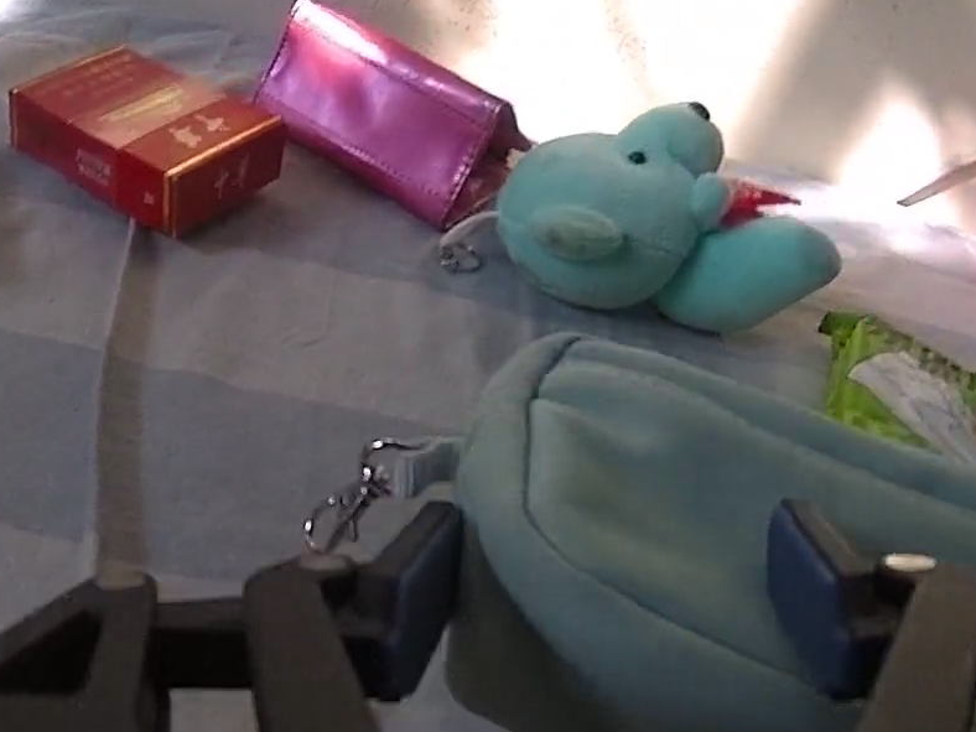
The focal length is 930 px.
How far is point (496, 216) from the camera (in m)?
0.309
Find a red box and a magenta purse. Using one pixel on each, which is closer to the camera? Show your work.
Red box: pixel (143, 140), depth ≈ 25.7 cm
Magenta purse: pixel (393, 124), depth ≈ 32.3 cm
Comparison: 25.7 < 32.3
Answer: red box
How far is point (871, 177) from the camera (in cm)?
52.2
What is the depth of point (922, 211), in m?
0.537
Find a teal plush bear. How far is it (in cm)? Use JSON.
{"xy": [649, 244], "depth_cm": 29.2}
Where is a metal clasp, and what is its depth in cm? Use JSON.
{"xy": [361, 497], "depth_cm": 21.7}
